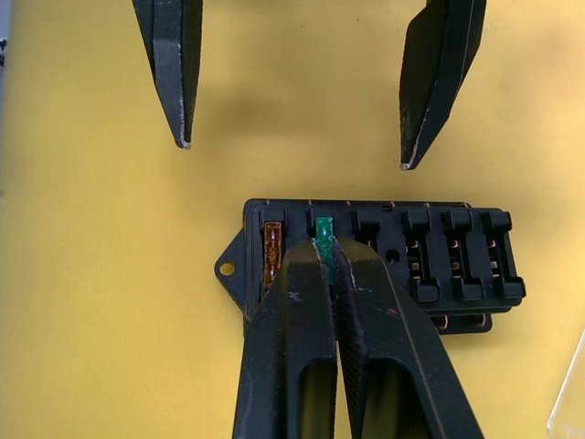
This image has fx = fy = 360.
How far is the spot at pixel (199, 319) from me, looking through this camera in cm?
12
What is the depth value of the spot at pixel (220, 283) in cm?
12
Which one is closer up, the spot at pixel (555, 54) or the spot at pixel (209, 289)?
spot at pixel (209, 289)
